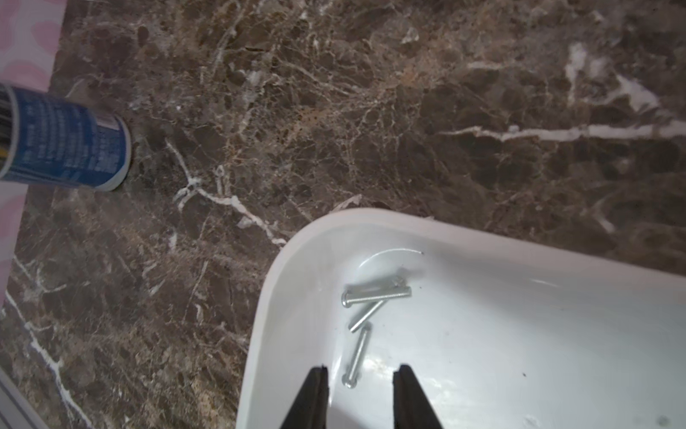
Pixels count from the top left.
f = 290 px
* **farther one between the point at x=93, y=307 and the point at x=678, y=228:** The point at x=93, y=307
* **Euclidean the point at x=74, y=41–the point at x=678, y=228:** 48.6 cm
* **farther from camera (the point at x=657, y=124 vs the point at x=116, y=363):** The point at x=116, y=363
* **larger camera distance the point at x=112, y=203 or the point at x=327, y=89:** The point at x=112, y=203
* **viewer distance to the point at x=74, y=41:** 30.5 cm
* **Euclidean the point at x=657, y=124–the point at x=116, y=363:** 40.5 cm
